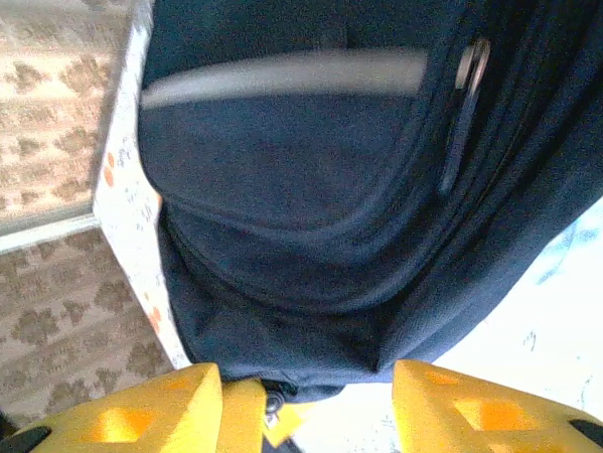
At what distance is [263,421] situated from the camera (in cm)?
17.5

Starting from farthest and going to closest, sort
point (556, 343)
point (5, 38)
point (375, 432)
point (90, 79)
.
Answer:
point (90, 79) → point (5, 38) → point (375, 432) → point (556, 343)

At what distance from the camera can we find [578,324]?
218mm

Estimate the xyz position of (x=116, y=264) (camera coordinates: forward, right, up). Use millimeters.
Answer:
(811, -384, -78)

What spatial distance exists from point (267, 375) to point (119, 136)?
20.01 inches

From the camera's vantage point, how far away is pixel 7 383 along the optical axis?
0.630 m

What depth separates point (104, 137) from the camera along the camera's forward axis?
24.53 inches

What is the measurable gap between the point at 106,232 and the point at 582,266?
2.441ft

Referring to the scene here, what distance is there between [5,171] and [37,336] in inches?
11.35

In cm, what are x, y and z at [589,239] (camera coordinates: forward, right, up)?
(20.3, 15.0, -0.7)

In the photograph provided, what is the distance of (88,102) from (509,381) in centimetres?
62.5

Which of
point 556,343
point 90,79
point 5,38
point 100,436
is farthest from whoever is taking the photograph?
point 90,79

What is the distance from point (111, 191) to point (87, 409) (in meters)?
0.662

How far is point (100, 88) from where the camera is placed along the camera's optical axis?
56.7 centimetres

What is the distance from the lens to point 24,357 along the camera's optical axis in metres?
0.657

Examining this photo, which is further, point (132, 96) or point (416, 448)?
point (132, 96)

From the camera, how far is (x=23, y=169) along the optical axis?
62.6cm

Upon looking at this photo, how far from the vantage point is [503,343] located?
252mm

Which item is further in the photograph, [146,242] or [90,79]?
[146,242]

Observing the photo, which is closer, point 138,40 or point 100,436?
point 100,436

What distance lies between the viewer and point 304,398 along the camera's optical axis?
19.0cm

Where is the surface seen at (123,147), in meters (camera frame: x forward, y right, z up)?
(0.576, -0.262, 0.116)
